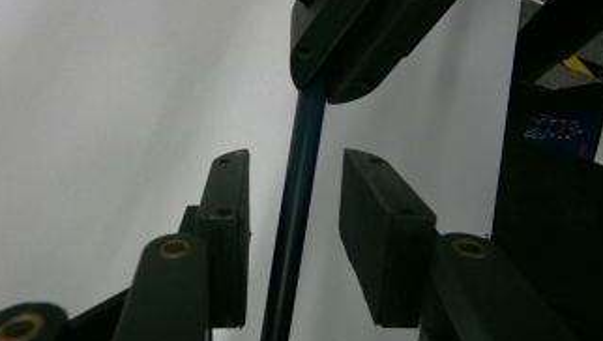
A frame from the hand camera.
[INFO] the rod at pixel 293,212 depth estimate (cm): 9
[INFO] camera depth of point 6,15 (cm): 17
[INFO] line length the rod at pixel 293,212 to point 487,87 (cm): 19
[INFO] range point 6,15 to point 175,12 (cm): 8
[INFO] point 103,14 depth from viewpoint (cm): 19
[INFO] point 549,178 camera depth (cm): 23
